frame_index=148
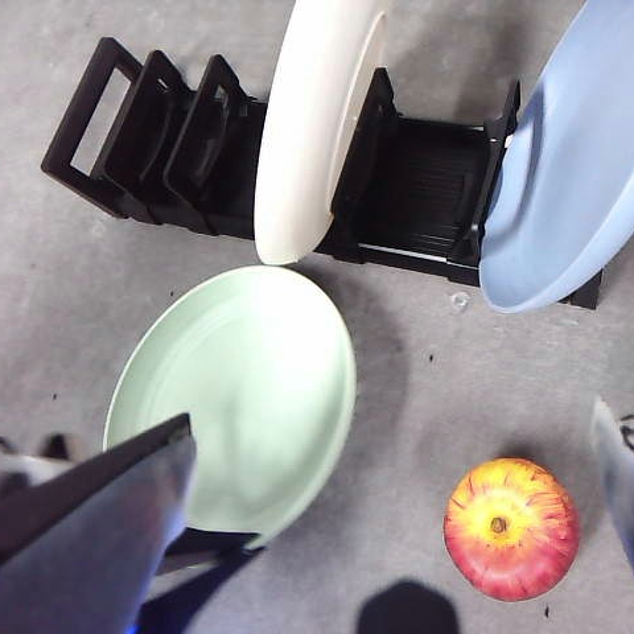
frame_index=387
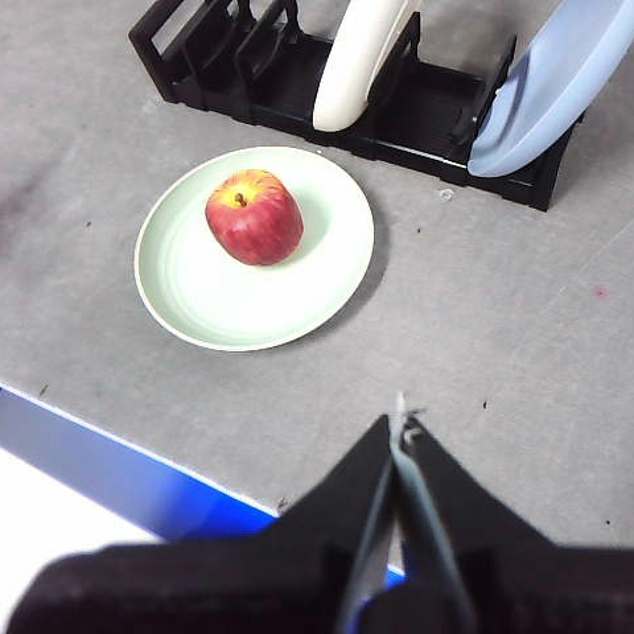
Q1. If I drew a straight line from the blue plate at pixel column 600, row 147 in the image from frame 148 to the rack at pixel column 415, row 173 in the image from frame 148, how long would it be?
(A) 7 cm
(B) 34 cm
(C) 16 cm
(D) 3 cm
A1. C

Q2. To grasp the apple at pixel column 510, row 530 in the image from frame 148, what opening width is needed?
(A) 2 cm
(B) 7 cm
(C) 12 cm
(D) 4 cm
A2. B

